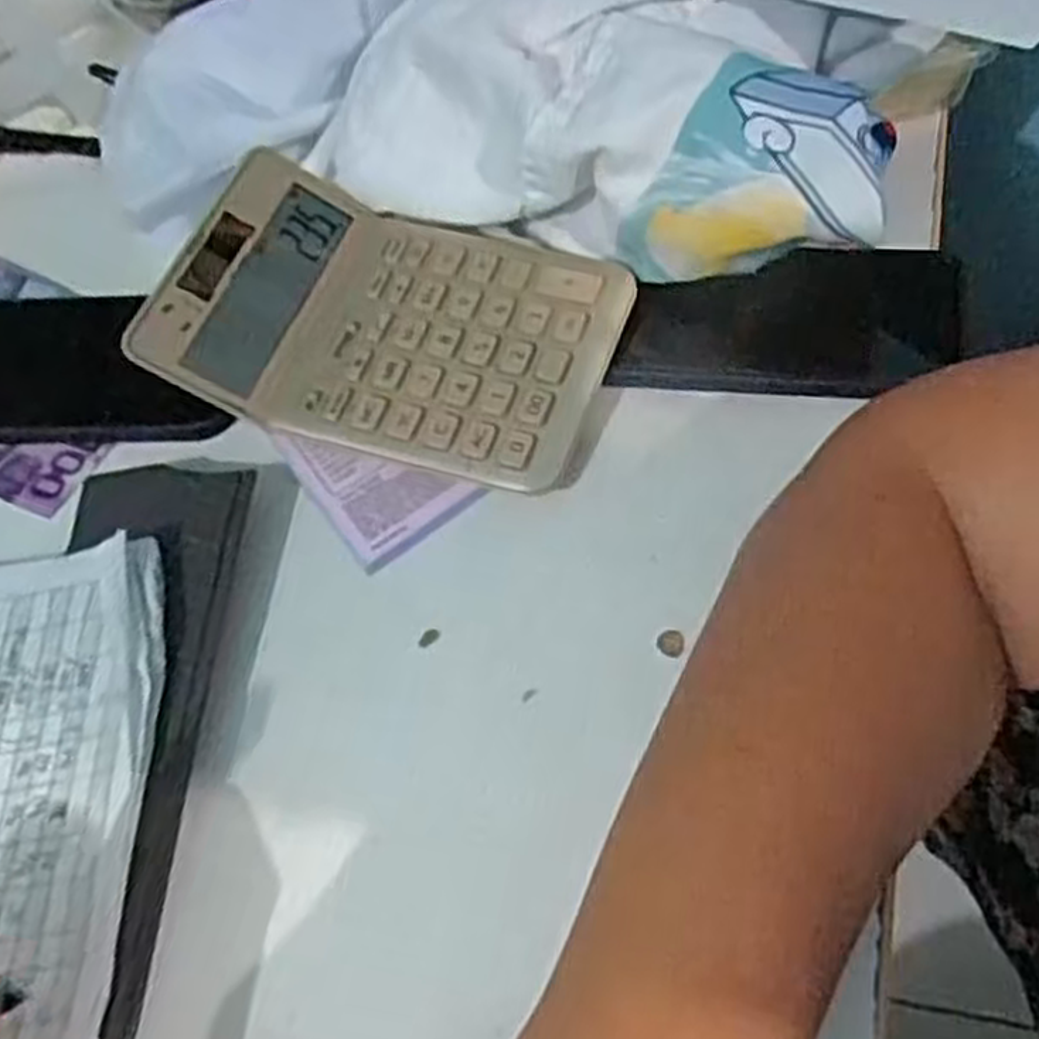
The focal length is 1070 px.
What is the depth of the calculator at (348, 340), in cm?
42.5
